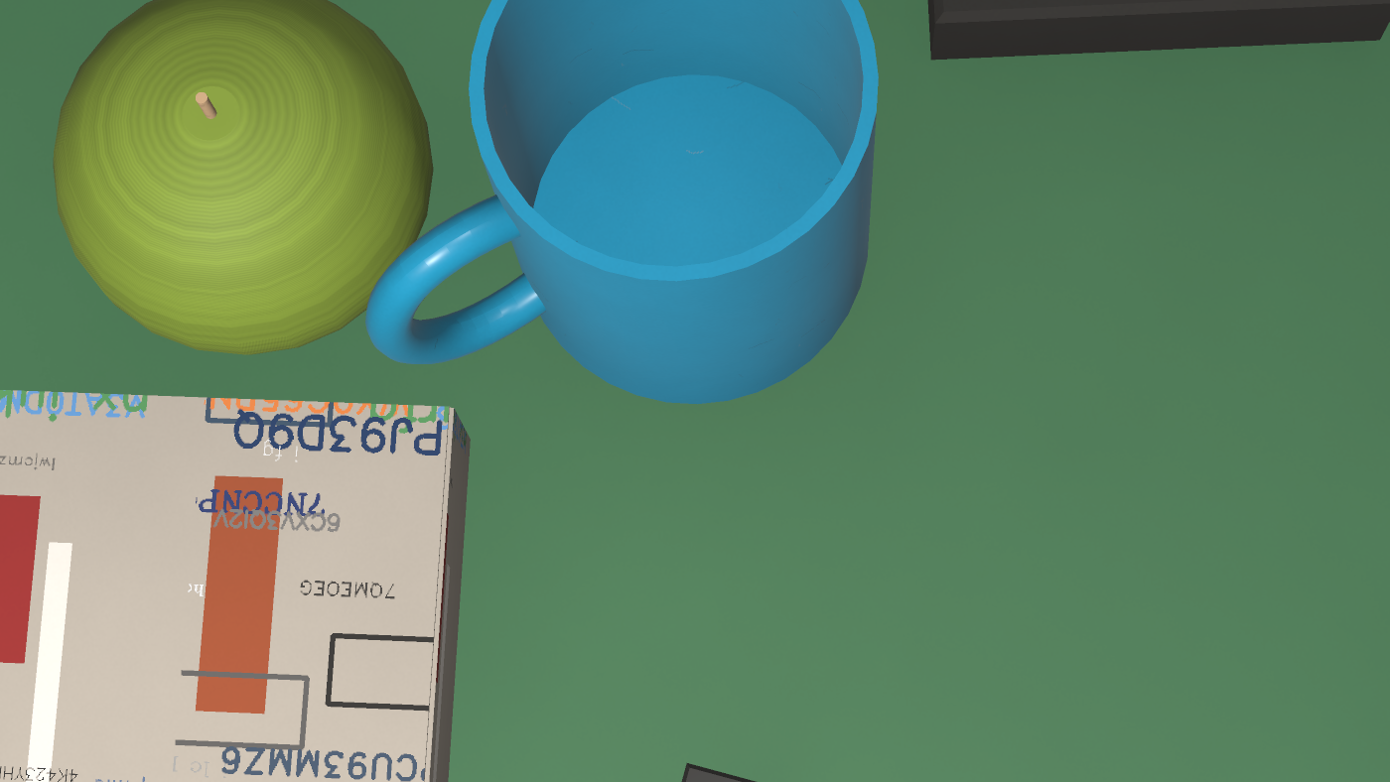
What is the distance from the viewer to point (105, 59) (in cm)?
65.5

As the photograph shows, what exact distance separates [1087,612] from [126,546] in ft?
0.704

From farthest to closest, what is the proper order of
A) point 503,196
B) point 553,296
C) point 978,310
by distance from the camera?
point 978,310 > point 553,296 > point 503,196

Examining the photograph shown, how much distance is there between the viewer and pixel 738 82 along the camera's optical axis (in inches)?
28.12

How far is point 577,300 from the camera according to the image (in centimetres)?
63.5

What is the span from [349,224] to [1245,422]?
20.9 centimetres

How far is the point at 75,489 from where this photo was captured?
66.7 centimetres

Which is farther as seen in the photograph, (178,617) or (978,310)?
(978,310)

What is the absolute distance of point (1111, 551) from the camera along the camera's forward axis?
27.15 inches

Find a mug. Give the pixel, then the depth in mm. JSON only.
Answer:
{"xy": [661, 185], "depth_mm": 709}

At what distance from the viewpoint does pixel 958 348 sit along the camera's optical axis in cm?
70.2

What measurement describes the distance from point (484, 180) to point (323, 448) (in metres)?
0.085

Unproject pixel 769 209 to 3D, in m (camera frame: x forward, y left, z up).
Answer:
(0.707, -0.017, 0.042)

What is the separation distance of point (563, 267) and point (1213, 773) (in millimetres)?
191

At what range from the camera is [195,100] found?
641 millimetres

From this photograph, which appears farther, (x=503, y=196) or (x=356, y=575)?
(x=356, y=575)

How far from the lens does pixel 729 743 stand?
68.3 cm

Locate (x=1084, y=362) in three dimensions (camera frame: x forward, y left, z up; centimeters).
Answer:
(70.0, -9.0, 0.7)
